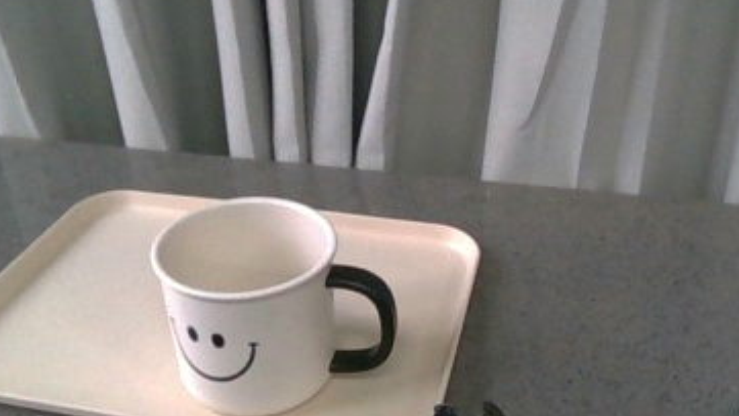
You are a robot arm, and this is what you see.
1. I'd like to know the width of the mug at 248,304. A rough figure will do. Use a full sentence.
The breadth of the mug at 248,304 is about 0.10 m.
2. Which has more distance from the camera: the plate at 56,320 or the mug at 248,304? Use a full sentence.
Of the mug at 248,304 and the plate at 56,320, the more distant from the viewpoint is the plate.
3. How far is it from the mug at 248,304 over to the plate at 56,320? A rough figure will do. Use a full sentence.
The direct distance between the mug at 248,304 and the plate at 56,320 works out to 0.20 m.
